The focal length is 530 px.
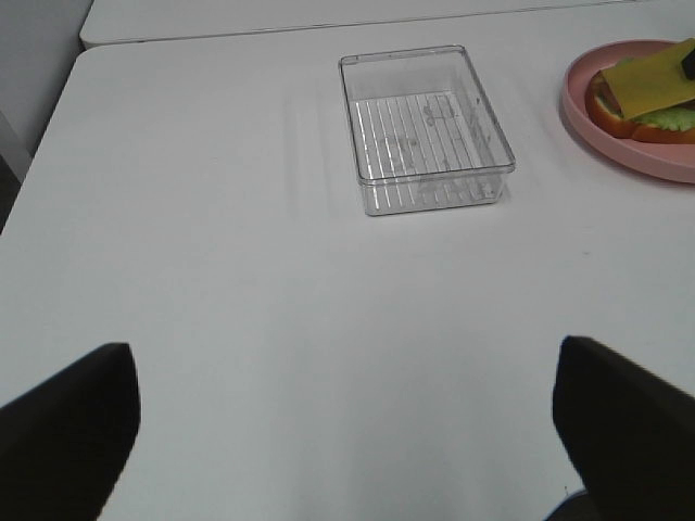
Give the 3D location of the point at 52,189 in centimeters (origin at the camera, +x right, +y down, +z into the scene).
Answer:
(-28.2, -4.6, 52.1)

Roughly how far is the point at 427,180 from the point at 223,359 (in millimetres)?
218

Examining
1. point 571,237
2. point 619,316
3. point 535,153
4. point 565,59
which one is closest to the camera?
point 619,316

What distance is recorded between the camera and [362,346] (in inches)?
15.62

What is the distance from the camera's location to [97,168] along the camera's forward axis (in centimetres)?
53.7

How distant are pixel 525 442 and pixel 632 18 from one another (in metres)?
0.573

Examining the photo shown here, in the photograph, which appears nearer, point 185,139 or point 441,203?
point 441,203

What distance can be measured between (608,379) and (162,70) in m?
0.650

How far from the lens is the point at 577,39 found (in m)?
0.652

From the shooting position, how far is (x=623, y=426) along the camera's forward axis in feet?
0.315

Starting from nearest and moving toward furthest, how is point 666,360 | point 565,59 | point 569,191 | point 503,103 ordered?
point 666,360, point 569,191, point 503,103, point 565,59

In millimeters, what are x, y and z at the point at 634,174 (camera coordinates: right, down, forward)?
(269, -58, 503)

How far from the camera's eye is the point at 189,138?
56.3cm

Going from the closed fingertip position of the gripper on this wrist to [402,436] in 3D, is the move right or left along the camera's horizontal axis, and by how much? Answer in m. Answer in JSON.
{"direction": "right", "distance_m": 0.037}

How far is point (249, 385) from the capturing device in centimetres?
38.1

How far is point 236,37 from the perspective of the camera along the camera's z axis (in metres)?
0.689

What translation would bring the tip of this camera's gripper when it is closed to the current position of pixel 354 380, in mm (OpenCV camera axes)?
(7, 70, 259)

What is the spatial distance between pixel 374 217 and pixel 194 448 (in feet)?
0.778

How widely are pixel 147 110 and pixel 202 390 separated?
350mm

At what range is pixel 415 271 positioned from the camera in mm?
440

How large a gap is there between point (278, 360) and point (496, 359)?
0.517 ft

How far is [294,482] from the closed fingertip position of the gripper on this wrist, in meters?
0.250

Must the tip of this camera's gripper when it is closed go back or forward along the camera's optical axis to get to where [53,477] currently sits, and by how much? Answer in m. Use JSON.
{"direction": "back", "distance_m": 0.032}

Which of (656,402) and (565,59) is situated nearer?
(656,402)

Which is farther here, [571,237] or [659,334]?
[571,237]

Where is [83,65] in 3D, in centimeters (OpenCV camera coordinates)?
(-31.9, -20.9, 65.9)

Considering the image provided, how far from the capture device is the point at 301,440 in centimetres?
35.4
